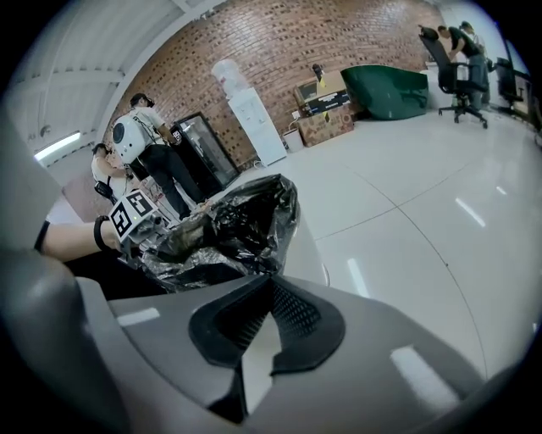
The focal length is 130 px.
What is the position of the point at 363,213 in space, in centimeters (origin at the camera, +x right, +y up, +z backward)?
(37.6, -0.6, -45.4)

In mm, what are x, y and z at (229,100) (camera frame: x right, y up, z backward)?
(-426, 1149, -1036)

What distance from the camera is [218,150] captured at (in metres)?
1.590

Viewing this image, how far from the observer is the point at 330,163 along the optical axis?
0.873m

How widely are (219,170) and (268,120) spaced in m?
0.899

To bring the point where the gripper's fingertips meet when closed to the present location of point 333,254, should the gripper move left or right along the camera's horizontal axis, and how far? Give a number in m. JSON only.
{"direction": "right", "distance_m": 0.220}

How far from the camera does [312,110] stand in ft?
3.722

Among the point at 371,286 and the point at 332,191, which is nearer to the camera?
the point at 371,286

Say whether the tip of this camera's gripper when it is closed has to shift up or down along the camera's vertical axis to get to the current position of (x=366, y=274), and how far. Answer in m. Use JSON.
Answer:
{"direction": "down", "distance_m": 0.130}

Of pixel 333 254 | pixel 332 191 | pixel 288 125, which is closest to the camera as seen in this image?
pixel 333 254

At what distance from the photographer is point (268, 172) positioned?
4.340 feet

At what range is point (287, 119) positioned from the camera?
151.5cm

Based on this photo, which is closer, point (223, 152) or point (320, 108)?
point (320, 108)

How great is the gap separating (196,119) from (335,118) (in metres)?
1.691

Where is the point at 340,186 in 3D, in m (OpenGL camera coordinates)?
(0.371, 0.135, -0.635)

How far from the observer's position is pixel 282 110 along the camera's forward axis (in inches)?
56.73

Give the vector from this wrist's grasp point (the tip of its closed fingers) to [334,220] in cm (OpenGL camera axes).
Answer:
(27.1, 1.5, -39.8)

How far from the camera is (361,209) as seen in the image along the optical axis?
47.1cm

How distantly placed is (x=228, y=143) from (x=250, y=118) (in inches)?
26.20

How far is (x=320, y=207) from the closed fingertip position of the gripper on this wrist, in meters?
0.556

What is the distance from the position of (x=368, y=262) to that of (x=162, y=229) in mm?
565

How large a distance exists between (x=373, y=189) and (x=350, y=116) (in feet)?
4.030

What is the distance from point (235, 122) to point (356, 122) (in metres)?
1.704

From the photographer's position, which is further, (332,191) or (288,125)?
(288,125)

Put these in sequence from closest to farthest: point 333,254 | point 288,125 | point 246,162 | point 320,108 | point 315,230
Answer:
point 333,254
point 315,230
point 320,108
point 288,125
point 246,162

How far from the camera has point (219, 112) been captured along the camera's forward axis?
1412 millimetres

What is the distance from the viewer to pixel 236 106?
1079 millimetres
